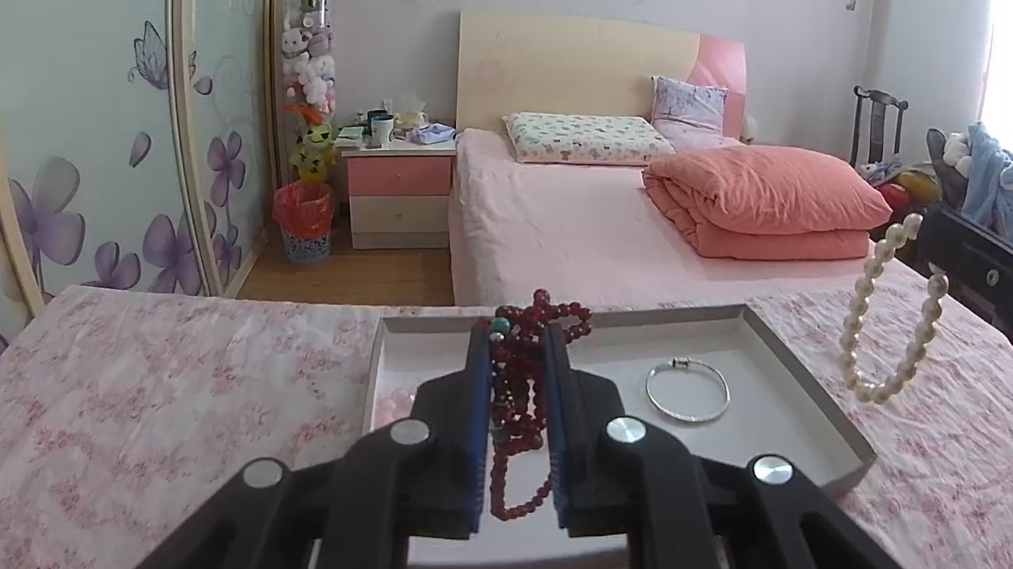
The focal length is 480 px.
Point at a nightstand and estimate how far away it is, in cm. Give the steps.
Location: (399, 183)
Edge pixels: (397, 140), (400, 248)
Span in pixels = sqrt((400 - 397)^2 + (248 - 140)^2) = 108 px
Physical span: about 46.9 cm
Distance from the camera = focal length * physical span / span in pixels = 480 * 46.9 / 108 = 208.4 cm
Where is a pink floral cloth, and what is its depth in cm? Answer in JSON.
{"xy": [177, 413], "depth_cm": 27.1}
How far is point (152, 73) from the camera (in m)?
1.024
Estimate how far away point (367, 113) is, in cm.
208.9
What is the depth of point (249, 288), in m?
1.676
